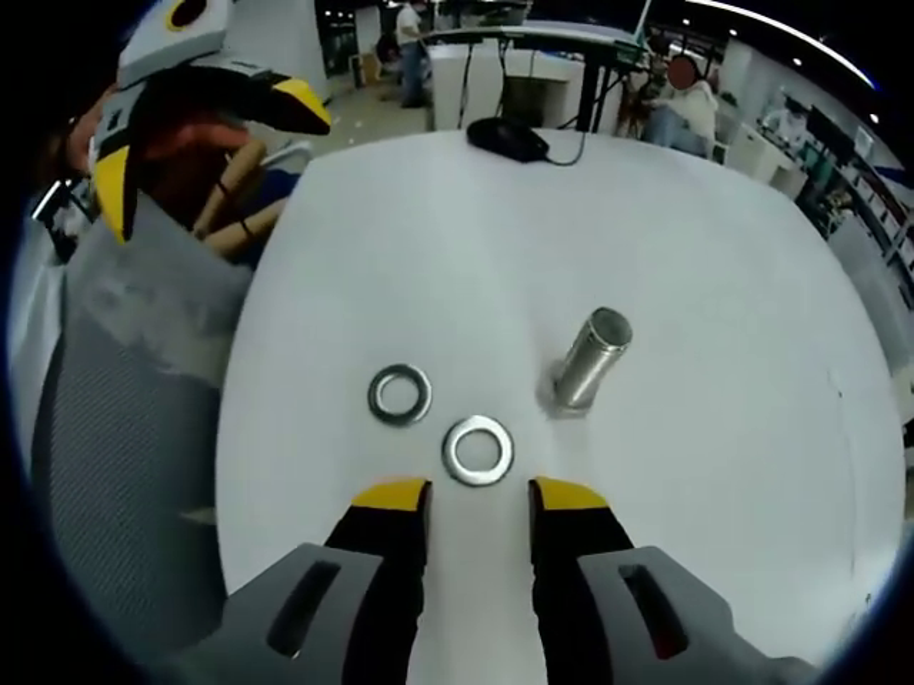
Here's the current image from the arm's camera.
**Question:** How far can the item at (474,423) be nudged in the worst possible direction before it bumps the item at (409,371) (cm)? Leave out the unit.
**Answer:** 1.7

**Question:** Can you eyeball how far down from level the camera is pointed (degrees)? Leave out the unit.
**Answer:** 59

